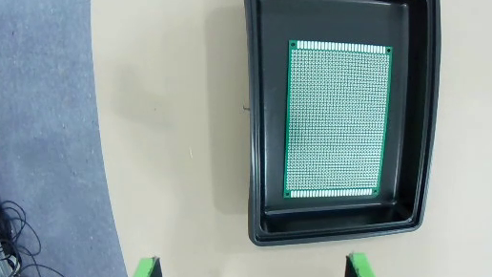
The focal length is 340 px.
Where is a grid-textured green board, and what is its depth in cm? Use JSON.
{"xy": [338, 119], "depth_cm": 25.2}
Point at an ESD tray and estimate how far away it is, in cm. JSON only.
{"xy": [256, 116], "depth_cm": 21.4}
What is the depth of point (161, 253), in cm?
27.9
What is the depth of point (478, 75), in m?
0.25
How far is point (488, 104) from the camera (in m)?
0.26
